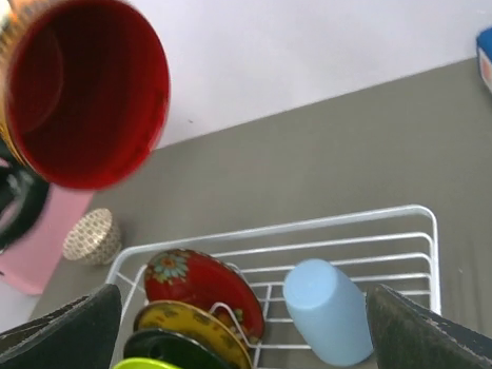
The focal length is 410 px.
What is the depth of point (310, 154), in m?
0.669
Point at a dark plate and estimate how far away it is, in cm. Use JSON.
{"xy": [160, 344], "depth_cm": 41.9}
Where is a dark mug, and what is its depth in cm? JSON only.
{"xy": [45, 74], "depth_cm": 27.1}
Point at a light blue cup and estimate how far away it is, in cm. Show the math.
Pixel: (323, 302)
Edge pixels: (301, 332), (360, 292)
Apparent span = sqrt((360 - 301)^2 + (332 - 292)^2) = 71 px
Real span: about 6.7 cm
Distance = focal length * real span / apparent span = 410 * 6.7 / 71 = 38.7 cm
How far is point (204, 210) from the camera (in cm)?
71.7
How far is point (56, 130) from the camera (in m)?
0.277
